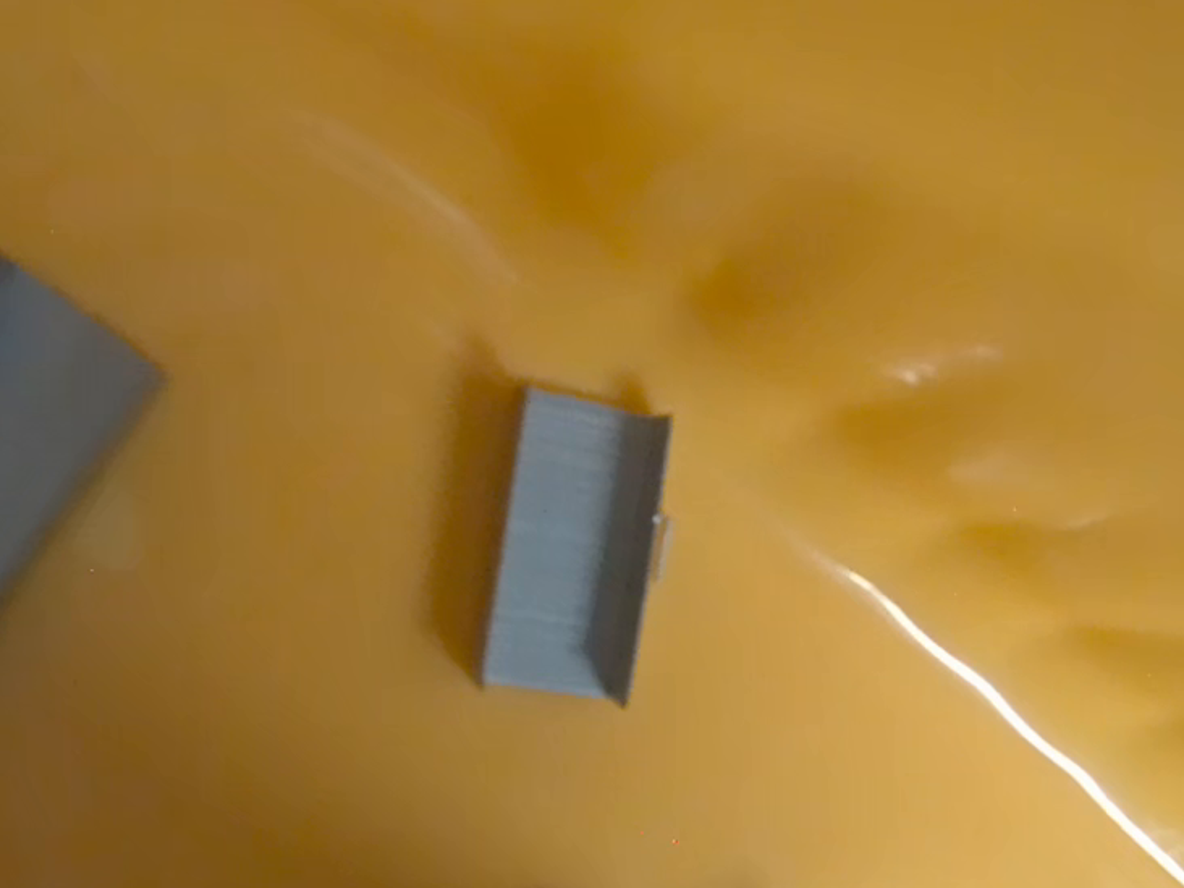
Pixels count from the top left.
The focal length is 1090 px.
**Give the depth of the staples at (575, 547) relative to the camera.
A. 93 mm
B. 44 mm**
A. 93 mm

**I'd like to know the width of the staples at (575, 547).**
14 mm

